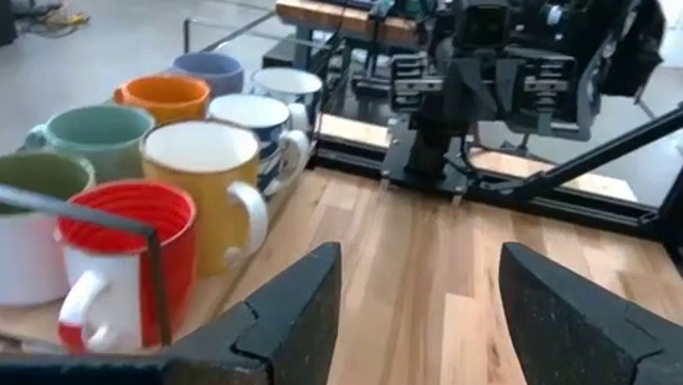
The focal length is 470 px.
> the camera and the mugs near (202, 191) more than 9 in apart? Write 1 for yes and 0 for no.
1
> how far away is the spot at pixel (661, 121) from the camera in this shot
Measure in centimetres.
That's 56.1 cm.
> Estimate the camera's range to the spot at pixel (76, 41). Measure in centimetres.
Around 342.6 cm.
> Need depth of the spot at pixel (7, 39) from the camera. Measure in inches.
I'd estimate 129.4 in.
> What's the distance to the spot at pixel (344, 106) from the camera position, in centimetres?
275.7 cm, roughly.
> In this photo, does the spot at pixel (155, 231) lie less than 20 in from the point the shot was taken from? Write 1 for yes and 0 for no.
1
